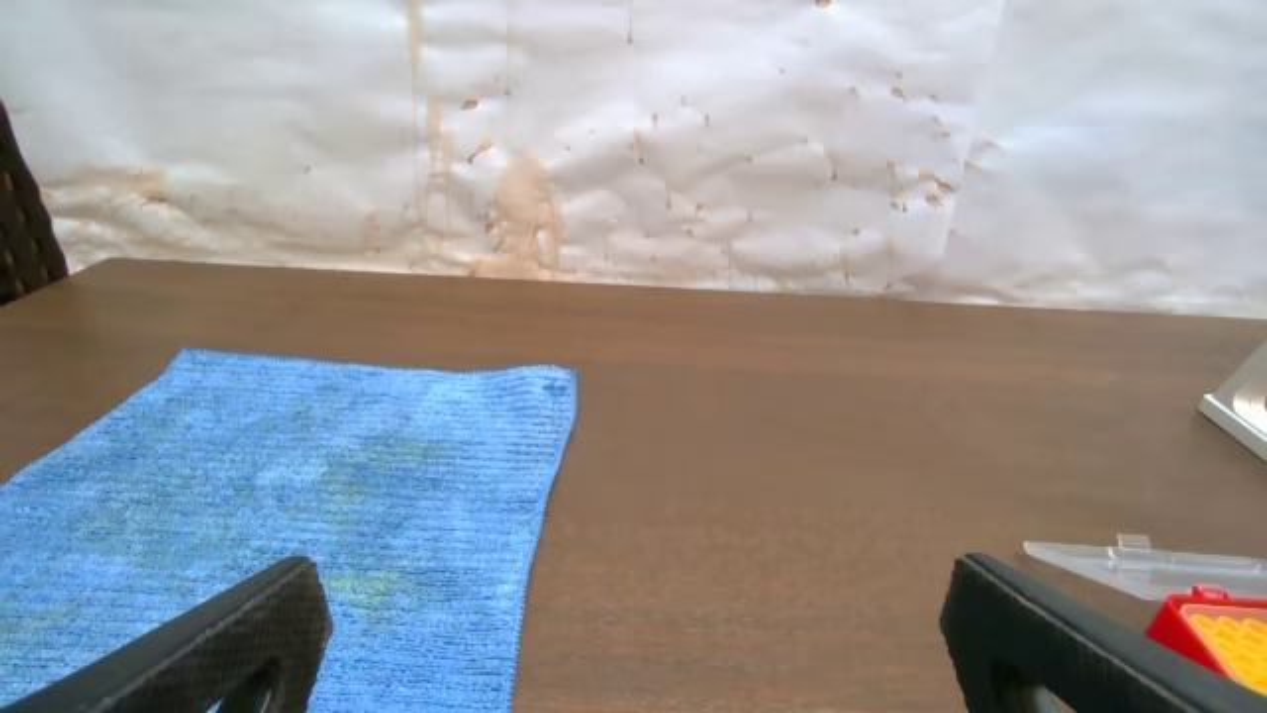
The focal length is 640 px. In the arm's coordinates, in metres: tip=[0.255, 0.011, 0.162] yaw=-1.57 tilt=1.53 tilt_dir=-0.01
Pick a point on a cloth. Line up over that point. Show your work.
Cloth: at (377, 468)
Where the gripper would land: below the image
Gap right in the image ≈ -0.147 m
Gap up in the image ≈ 0.217 m
Image right, in the arm's axes = (cos(yaw), sin(yaw)) = (cos(-1.57), sin(-1.57)) = (0.001, -1.000)
Image up, in the arm's axes = (-sin(yaw), cos(yaw)) = (1.000, 0.001)
Move = gap right · image right + gap up · image up = -0.147 · (0.001, -1.000) + 0.217 · (1.000, 0.001) = (0.217, 0.147) m
Goal = tip + move = (0.255, 0.011) + (0.217, 0.147) = (0.472, 0.158) m
Distance to move = √(0.217² + 0.147²) = 0.262 m
Already lined up (within 0.02 m)? 0.262 ≥ 0.02, so no
